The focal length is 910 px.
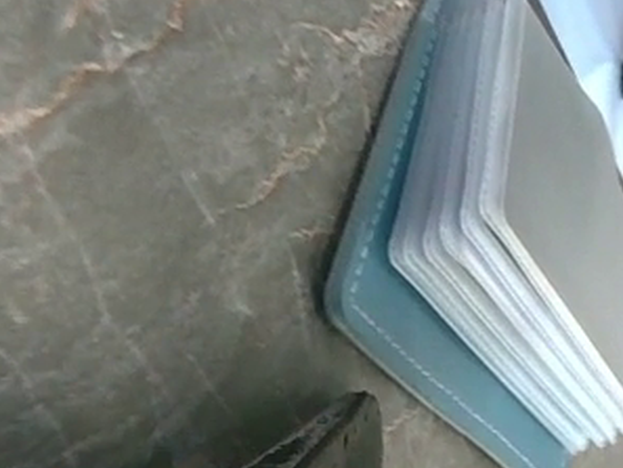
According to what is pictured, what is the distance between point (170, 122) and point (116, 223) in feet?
0.050

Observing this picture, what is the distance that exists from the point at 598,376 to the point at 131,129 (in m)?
0.108

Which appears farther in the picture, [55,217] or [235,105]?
[235,105]

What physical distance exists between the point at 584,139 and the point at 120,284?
4.18 inches

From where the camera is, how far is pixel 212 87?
0.420 feet

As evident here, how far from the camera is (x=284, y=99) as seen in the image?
13.9 centimetres

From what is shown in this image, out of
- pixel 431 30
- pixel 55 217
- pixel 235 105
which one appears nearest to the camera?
pixel 55 217

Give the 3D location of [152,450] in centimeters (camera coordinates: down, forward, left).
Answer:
(2.7, 12.0, 1.9)

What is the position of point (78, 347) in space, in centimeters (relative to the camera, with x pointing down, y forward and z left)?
(1.3, 11.2, 2.5)

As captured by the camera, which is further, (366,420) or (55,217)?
(366,420)

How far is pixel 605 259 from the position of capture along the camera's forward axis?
0.617 feet

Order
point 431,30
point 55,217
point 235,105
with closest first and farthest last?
point 55,217
point 235,105
point 431,30

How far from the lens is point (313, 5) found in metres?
0.144

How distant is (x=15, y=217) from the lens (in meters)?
0.106

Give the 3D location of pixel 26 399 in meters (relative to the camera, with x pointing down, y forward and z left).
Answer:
(0.018, 0.107, 0.030)

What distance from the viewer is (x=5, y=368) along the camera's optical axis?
10.5cm

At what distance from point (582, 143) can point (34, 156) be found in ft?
0.373

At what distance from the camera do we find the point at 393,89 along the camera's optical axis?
0.521ft

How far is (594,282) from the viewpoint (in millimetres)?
180

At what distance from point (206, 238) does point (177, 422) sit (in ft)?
0.080

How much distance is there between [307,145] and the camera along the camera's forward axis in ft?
0.468

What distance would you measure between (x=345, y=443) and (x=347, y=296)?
2.5cm
